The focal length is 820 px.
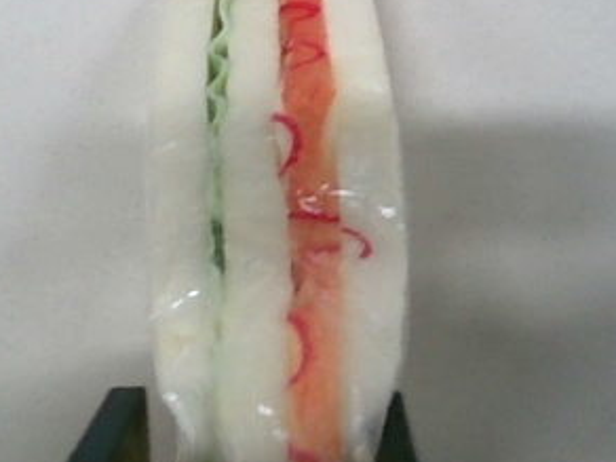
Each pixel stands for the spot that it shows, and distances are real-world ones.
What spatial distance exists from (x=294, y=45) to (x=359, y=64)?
0.014 metres

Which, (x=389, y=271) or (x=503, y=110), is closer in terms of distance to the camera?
(x=389, y=271)

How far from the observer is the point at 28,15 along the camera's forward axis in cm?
20.7

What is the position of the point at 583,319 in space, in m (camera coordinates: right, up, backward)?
(0.077, -0.024, -0.229)

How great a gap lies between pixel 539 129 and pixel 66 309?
13.7 cm

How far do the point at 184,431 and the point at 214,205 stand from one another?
40 mm

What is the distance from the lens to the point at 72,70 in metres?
0.211

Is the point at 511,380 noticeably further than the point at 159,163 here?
Yes

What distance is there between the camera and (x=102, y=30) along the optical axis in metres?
0.208

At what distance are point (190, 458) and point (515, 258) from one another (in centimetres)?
11.9

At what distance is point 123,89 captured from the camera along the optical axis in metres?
0.212

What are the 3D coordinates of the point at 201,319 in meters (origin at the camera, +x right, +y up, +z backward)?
(-0.018, -0.015, -0.144)

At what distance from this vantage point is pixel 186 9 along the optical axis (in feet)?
0.563

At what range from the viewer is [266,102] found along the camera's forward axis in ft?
0.507

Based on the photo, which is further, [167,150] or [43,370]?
[43,370]

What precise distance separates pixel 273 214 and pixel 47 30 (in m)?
0.098

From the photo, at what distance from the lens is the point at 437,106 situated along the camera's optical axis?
213mm

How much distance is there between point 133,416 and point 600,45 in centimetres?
14.7

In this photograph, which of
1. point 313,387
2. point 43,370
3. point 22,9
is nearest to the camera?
point 313,387

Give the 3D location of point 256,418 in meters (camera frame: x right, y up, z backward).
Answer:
(-0.008, -0.030, -0.136)

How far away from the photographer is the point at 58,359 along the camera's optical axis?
0.232 meters

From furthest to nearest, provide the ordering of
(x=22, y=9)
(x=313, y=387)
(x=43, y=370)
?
1. (x=43, y=370)
2. (x=22, y=9)
3. (x=313, y=387)

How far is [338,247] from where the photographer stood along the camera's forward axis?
145 millimetres
